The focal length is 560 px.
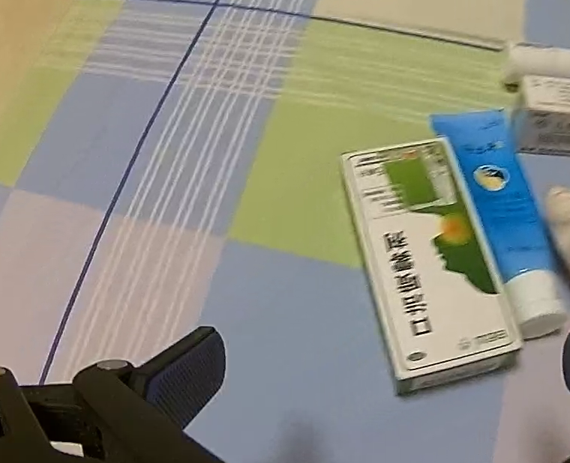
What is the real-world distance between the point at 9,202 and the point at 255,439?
0.203m

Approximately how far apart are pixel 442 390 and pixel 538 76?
0.172 metres

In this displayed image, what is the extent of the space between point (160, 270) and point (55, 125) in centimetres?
13.3

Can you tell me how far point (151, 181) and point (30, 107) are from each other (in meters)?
0.120

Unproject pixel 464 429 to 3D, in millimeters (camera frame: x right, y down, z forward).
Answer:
(76, 89, 228)

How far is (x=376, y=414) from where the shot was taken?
0.778 ft

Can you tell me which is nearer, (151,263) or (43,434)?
(43,434)

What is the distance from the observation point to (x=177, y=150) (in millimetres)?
317

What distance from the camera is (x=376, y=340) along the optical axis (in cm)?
25.3

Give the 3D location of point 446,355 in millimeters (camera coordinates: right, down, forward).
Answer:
(64, 51, 215)

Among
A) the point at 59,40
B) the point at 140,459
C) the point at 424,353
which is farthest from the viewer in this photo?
the point at 59,40

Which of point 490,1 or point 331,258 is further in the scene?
point 490,1

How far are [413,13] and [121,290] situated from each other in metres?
0.254

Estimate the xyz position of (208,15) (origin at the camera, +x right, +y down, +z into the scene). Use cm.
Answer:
(-5.7, -14.7, 36.6)

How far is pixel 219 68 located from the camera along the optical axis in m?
0.342

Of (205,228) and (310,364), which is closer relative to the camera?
(310,364)

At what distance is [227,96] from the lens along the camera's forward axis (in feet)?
1.086

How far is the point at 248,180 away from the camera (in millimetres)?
302

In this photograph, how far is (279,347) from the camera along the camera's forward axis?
257 millimetres

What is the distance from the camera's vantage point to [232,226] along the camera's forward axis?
11.41 inches

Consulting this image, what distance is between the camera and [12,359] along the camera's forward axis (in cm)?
26.9

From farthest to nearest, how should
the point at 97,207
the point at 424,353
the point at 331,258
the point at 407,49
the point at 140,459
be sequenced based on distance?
the point at 407,49
the point at 97,207
the point at 331,258
the point at 424,353
the point at 140,459

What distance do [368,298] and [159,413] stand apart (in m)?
0.188
